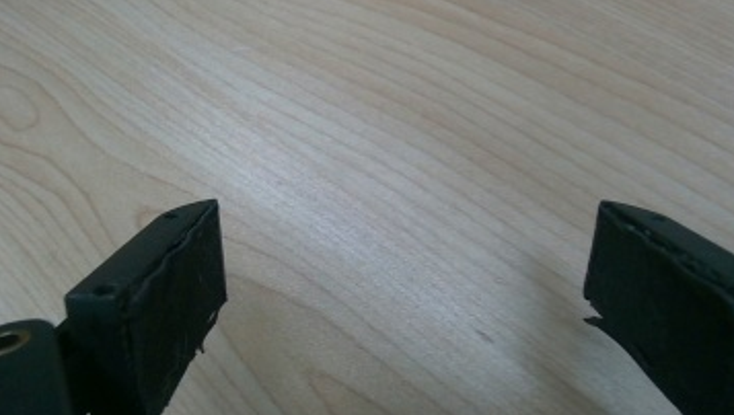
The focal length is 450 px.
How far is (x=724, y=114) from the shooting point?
0.427 ft

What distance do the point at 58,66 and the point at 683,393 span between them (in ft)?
0.63

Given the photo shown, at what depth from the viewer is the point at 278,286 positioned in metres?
0.12

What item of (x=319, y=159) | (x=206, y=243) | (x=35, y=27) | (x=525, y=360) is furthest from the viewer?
(x=35, y=27)

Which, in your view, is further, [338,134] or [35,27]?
[35,27]

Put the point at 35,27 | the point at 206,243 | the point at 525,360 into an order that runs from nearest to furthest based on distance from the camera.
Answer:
the point at 206,243 → the point at 525,360 → the point at 35,27

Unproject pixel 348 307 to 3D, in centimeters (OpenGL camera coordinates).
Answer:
(-0.5, -2.6, -11.6)

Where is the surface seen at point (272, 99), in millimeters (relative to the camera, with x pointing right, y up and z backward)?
(-30, 34, -141)

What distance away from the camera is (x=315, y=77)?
0.470 ft

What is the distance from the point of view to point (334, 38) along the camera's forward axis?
0.15m

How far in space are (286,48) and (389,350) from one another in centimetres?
10.2

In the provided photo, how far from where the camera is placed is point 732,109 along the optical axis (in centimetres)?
13.0

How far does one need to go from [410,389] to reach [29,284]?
0.351 ft

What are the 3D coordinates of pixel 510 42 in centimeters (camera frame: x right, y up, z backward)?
(4.7, 5.4, -14.4)

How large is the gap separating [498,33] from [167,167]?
0.11 metres

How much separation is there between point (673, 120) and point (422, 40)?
0.260ft

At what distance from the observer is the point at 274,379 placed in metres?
0.11

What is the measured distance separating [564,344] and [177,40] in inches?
6.01

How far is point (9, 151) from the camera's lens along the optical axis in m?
0.14

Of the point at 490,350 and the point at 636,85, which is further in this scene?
the point at 636,85

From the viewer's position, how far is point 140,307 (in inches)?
2.47

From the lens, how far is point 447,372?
109mm

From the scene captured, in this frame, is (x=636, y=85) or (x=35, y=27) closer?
(x=636, y=85)
